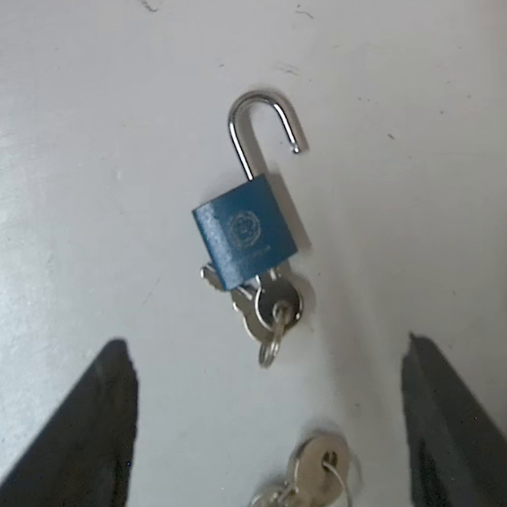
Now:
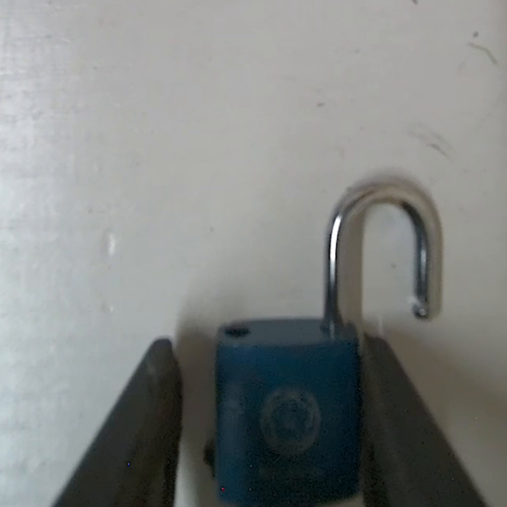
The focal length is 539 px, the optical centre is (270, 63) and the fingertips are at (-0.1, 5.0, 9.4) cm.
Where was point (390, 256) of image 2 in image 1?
[270, 129]
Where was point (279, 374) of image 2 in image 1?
[229, 207]
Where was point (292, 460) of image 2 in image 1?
[253, 247]
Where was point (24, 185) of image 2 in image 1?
[60, 155]
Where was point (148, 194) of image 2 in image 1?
[133, 140]
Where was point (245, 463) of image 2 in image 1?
[230, 259]
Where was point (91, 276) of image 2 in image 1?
[109, 195]
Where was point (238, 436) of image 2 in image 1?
[220, 246]
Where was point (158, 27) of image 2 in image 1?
[120, 47]
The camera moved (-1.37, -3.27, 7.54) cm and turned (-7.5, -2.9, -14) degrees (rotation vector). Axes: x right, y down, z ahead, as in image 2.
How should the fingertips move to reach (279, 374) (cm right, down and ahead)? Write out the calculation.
In image 1: (229, 207)
Lens distortion: small
Corrected for the turn = (229, 207) rotated by (7.5, 2.9, 14) degrees = (233, 123)
Disparity in y = 123 − 374 = -251 px
Pixels from centre = 123 − 63 = 60 px
Depth = (focal length × move down − pixels from centre × move ahead) / disparity = (539 × (-3.27) − 60 × 7.54) / (-251) = (-1762.53 − 452.4) / (-251) = -2214.93 / (-251) = 8.8 cm
Right of the camera ≈ 0.1 cm
Down from the camera ≈ 4.8 cm
From the fingertips = (right, down, depth) − fingertips = (0.1, 4.8, 8.8) − (-0.1, 5.0, 9.4) = (0.2, -0.2, -0.6) cm
Is that point where the fingertips would close? yes
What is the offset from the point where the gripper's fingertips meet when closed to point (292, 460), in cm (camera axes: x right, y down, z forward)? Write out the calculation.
In image 1: (253, 247)
Lens distortion: small
Corrected for the turn = (253, 247) rotated by (7.5, 2.9, 14) degrees = (246, 166)
Disparity in y = 166 − 460 = -294 px
Pixels from centre = 166 − 63 = 103 px
Depth = (focal length × move down − pixels from centre × move ahead) / disparity = (539 × (-3.27) − 103 × 7.54) / (-294) = (-1762.53 − 776.62) / (-294) = -2539.15 / (-294) = 8.6 cm
Right of the camera ≈ 0.3 cm
Down from the camera ≈ 6.0 cm
From the fingertips = (right, down, depth) − fingertips = (0.3, 6.0, 8.6) − (-0.1, 5.0, 9.4) = (0.4, 1.0, -0.8) cm
Is that point where the fingertips would close? yes
